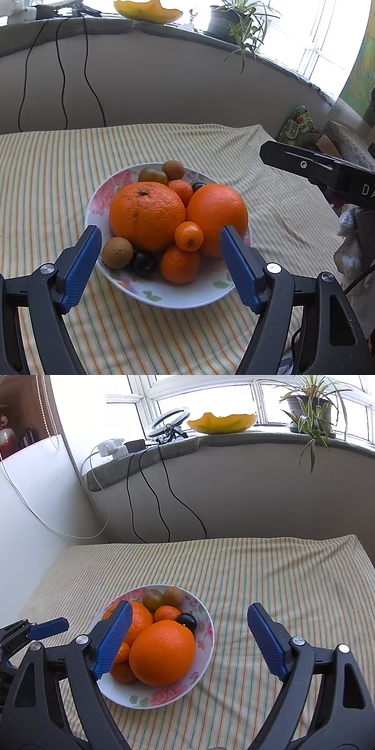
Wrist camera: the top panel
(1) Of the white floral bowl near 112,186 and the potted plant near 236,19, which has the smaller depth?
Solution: the white floral bowl
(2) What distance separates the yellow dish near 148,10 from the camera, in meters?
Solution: 0.344 meters
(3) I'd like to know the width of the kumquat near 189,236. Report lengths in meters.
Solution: 0.024 meters
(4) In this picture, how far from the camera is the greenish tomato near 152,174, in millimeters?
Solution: 224 millimeters
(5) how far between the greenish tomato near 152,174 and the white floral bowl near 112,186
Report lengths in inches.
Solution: 1.9 inches
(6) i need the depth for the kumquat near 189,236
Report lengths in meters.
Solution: 0.153 meters
